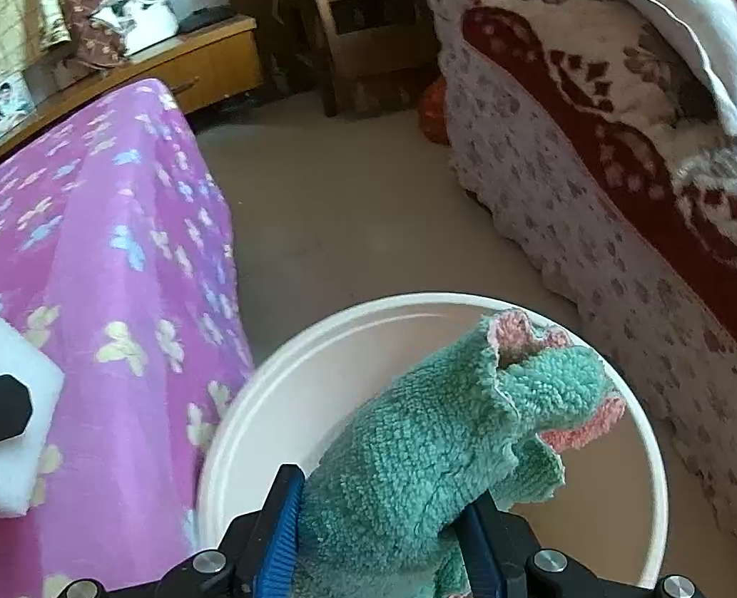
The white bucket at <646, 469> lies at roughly 194 mm from the camera.
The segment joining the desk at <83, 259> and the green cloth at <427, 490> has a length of 281 mm.
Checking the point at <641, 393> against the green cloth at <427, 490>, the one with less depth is the green cloth at <427, 490>.
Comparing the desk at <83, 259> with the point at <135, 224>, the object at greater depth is the point at <135, 224>.
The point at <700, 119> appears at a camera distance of 380 mm.
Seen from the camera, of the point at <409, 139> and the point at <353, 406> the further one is the point at <409, 139>.
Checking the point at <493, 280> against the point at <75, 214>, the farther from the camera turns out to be the point at <493, 280>.
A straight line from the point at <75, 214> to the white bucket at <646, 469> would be 455 mm long.
